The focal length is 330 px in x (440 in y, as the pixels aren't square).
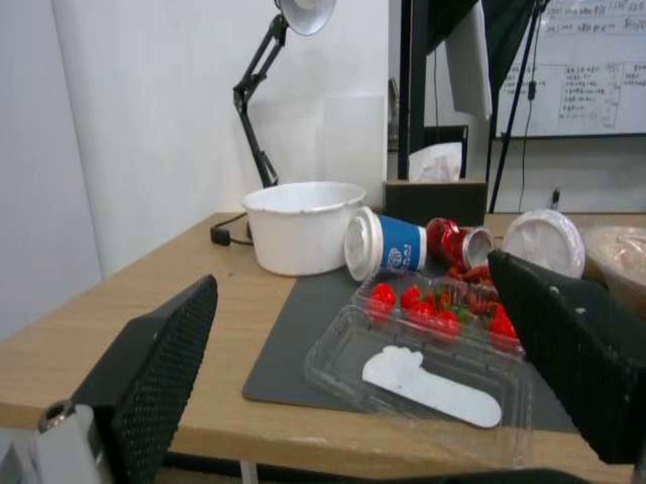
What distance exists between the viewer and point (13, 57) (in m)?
0.764

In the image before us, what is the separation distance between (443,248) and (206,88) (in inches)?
27.07

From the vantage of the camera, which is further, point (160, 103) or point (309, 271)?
point (160, 103)

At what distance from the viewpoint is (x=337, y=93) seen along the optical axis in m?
0.817

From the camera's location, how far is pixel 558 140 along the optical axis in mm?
2641

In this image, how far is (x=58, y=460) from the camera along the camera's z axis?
0.197ft

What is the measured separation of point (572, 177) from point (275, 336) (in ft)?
10.313

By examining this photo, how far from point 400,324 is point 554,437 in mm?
152

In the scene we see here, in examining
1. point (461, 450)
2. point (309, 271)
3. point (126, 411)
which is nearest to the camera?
point (126, 411)

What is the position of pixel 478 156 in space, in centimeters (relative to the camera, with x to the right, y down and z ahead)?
(122.3, -56.4, 265.0)

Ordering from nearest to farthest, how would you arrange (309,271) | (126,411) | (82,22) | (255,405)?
(126,411), (255,405), (309,271), (82,22)

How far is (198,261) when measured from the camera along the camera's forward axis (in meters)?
0.620

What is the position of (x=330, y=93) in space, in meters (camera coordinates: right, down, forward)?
(0.012, -0.292, 0.819)

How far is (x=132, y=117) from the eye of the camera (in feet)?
2.997

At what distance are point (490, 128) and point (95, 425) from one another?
8.589ft

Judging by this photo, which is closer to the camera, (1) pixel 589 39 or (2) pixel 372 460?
(2) pixel 372 460

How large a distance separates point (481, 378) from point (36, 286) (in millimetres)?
1019

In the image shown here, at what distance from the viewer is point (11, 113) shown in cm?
76.1

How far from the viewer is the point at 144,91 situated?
89.0 centimetres

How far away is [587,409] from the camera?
0.261ft

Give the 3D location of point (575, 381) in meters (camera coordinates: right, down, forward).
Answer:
(0.063, 0.025, 0.083)

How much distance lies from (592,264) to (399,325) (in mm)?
310

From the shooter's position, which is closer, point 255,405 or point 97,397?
point 97,397
